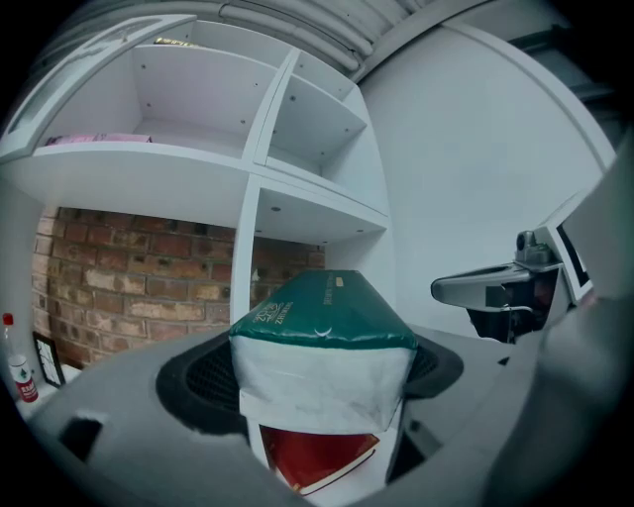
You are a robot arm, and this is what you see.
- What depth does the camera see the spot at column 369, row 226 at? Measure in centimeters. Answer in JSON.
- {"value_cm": 28.6}
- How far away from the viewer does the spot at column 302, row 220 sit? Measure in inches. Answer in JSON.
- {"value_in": 10.4}
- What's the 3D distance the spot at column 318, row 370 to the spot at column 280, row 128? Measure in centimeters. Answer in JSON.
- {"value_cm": 55.0}
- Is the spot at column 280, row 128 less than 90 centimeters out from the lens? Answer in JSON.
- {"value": true}
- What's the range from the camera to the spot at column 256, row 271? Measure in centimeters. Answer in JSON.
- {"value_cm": 43.3}
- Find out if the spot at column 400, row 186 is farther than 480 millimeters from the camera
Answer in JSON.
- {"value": true}
